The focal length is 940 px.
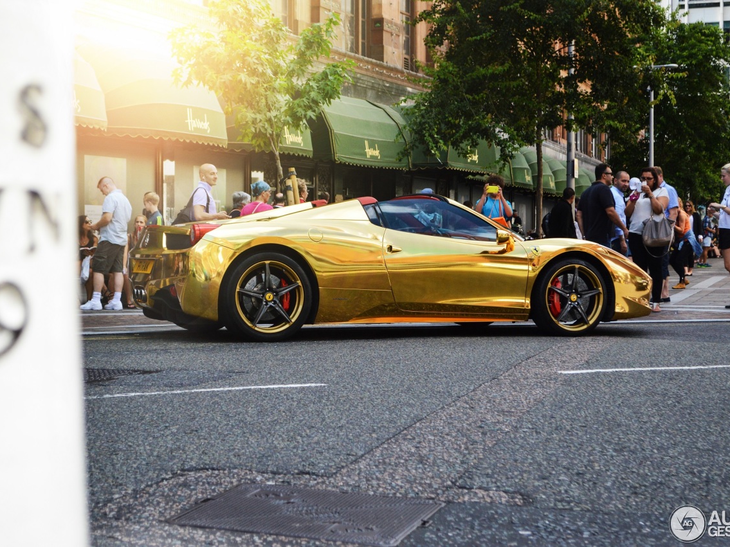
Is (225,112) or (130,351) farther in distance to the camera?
(225,112)

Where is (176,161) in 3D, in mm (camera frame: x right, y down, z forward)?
(-3556, -2124, 17720)

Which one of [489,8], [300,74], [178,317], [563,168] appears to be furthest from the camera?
[563,168]

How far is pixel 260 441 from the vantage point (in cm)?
398

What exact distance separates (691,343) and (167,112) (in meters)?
10.00

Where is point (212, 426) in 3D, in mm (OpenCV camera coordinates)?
(-696, 699, 4288)

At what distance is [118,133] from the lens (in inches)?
581

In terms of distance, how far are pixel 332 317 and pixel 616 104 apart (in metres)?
17.2

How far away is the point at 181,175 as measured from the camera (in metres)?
17.9

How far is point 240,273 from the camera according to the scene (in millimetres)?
7686

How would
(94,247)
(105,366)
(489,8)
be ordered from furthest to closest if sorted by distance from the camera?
(489,8) → (94,247) → (105,366)

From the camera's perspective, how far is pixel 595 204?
11617 millimetres

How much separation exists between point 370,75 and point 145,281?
55.0 ft

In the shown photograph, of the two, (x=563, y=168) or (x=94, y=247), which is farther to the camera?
(x=563, y=168)

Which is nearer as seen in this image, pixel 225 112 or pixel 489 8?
pixel 225 112

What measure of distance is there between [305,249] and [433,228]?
4.13 feet

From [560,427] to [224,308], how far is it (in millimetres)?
3925

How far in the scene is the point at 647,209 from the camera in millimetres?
11900

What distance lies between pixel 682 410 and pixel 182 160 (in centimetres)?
1435

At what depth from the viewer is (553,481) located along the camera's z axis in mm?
3394

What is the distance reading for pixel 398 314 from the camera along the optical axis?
26.6ft

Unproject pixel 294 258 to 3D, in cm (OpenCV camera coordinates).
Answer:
(-59, -12, 793)

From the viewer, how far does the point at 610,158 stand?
5473 cm
